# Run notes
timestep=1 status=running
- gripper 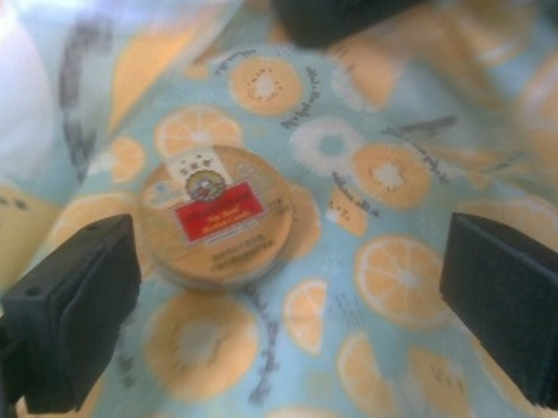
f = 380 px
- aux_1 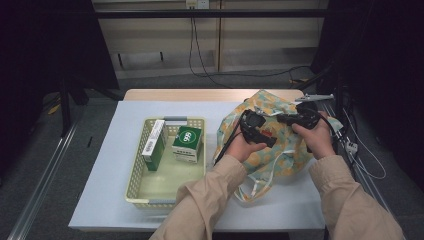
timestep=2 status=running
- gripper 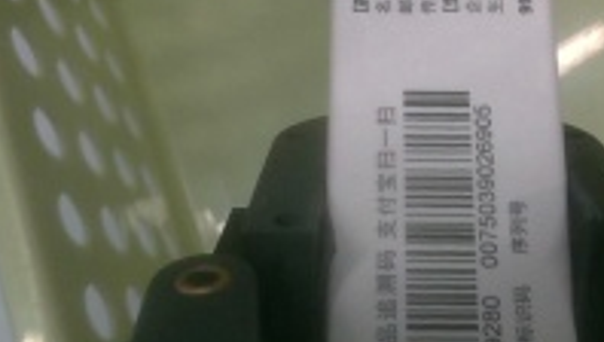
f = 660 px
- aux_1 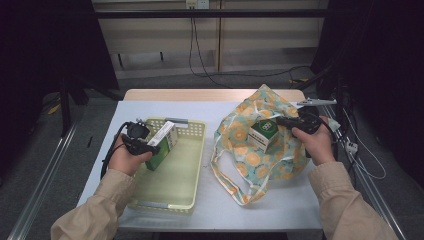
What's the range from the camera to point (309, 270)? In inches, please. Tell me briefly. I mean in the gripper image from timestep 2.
Somewhere near 3.1 inches.
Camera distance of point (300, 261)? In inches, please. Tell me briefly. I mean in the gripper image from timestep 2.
Maybe 3.1 inches.
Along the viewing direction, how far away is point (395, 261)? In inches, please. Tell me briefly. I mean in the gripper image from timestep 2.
Looks like 3.3 inches.
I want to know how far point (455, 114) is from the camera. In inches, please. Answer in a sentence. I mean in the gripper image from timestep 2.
I'd say 3.4 inches.
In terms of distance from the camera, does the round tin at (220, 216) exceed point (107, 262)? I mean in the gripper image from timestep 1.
Yes.
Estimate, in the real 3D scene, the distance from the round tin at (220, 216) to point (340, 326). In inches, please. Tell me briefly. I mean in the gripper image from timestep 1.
Around 2.8 inches, point to point.
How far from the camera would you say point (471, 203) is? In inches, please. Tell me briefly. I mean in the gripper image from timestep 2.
About 3.3 inches.
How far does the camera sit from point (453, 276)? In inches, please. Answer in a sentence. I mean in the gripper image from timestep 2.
It's about 3.2 inches away.
